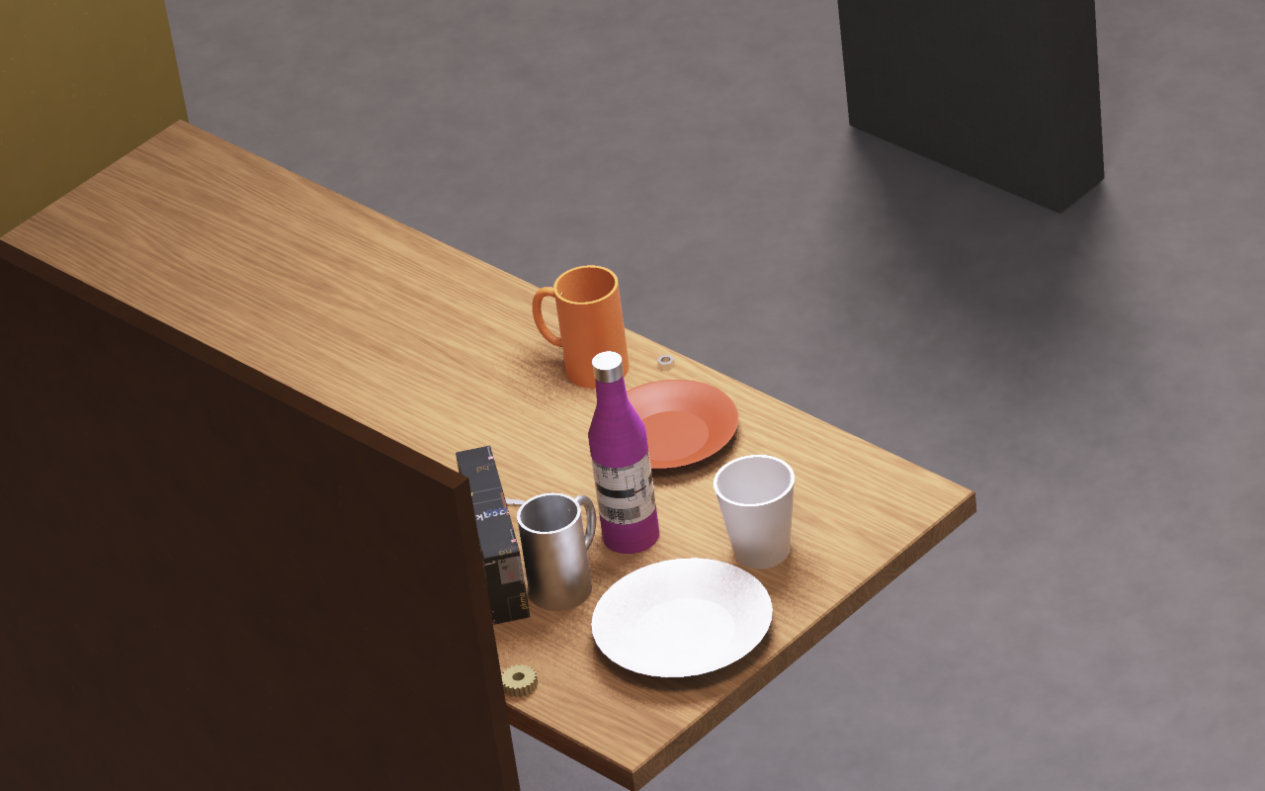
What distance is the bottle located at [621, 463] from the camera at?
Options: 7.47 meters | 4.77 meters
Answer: 4.77 meters
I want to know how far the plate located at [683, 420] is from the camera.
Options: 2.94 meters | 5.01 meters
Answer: 5.01 meters
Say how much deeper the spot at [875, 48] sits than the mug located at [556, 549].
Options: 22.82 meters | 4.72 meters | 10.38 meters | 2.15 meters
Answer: 2.15 meters
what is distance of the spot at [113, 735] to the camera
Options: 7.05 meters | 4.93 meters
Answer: 4.93 meters
